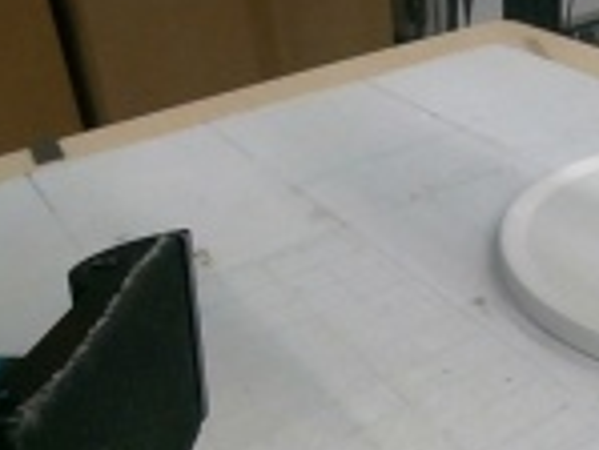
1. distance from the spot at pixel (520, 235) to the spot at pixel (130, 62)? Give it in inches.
around 64.1 inches
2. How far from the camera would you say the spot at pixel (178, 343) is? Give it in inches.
around 3.8 inches
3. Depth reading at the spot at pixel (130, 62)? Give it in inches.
around 76.6 inches
